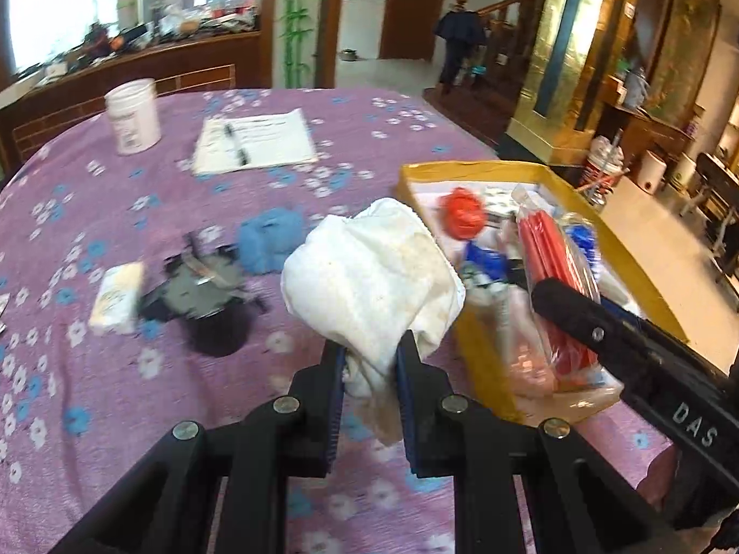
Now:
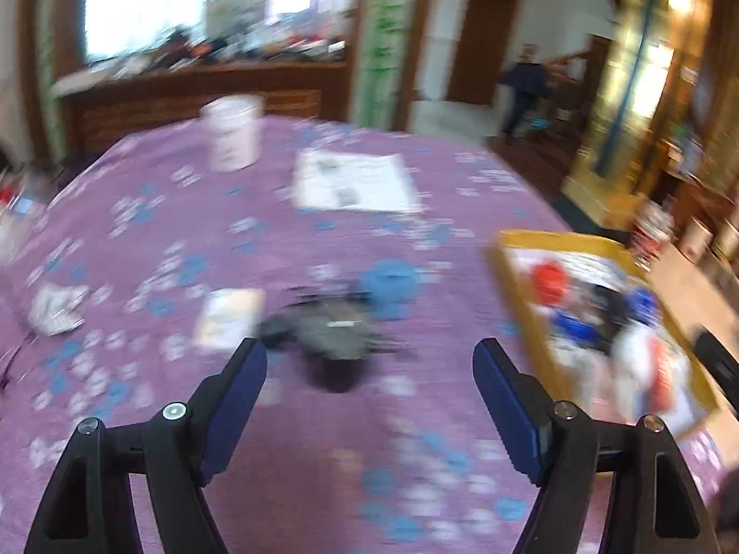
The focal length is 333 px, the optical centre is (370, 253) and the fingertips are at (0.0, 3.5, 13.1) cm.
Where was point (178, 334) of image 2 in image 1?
[79, 320]
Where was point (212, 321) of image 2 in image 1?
[103, 300]
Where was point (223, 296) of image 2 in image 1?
[113, 274]
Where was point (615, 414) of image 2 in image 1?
[538, 359]
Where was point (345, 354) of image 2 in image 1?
[202, 312]
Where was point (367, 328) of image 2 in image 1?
[225, 282]
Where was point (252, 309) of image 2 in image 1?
[137, 281]
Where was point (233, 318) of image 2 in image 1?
[120, 294]
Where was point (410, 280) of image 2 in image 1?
[287, 228]
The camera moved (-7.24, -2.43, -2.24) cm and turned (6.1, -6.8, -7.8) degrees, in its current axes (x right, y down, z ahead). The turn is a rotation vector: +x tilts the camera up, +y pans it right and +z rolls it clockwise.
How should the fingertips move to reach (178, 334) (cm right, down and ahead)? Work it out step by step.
In image 1: (79, 320)
Lens distortion: too large to triangulate
Depth: about 26.3 cm
Right of the camera: about -17.7 cm
Down from the camera: about 7.5 cm
Offset = (right, down, depth) - fingertips = (-17.7, 7.5, 26.3) - (0.0, 3.5, 13.1) = (-17.7, 4.0, 13.2) cm
Would the fingertips close on that exact spot? no
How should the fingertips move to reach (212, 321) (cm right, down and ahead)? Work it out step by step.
In image 1: (103, 300)
Lens distortion: too large to triangulate
Depth: about 26.4 cm
Right of the camera: about -13.8 cm
Down from the camera: about 6.0 cm
Offset = (right, down, depth) - fingertips = (-13.8, 6.0, 26.4) - (0.0, 3.5, 13.1) = (-13.8, 2.5, 13.3) cm
Would the fingertips close on that exact spot? no
